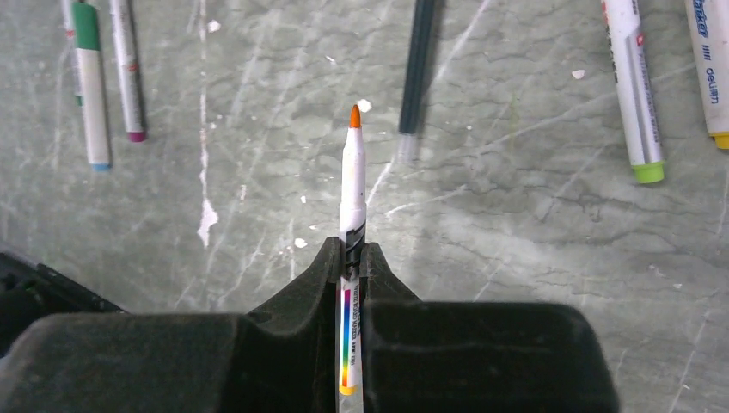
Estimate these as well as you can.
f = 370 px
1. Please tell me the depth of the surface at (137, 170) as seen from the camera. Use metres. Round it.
0.29 m
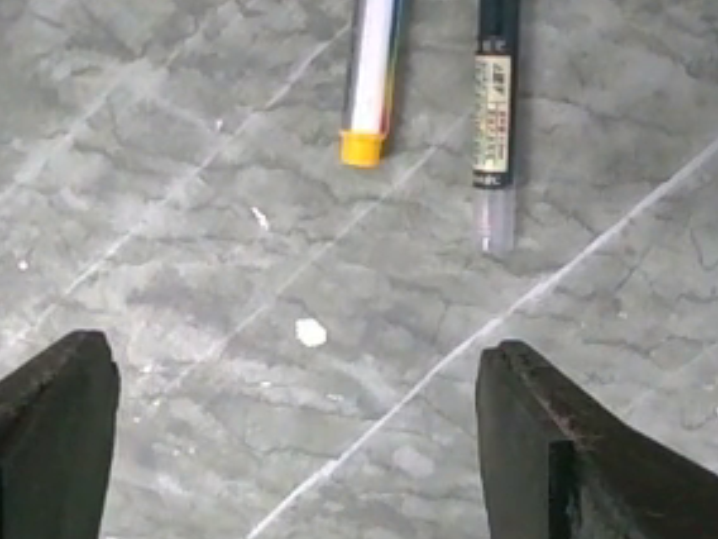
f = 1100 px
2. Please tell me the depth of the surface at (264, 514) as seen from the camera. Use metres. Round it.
0.28 m
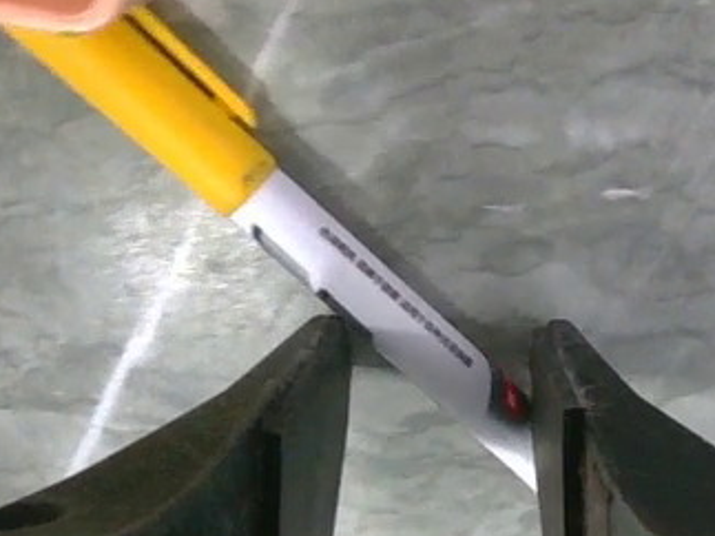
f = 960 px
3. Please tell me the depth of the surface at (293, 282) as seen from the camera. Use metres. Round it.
0.15 m
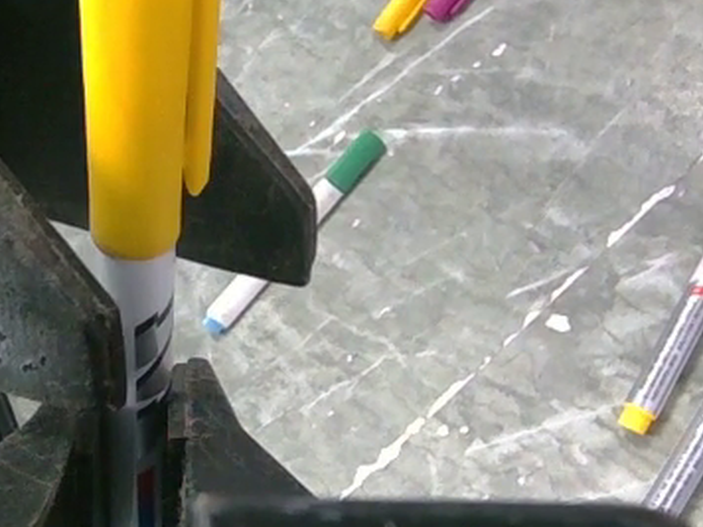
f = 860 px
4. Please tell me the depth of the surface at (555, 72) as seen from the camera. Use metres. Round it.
0.38 m
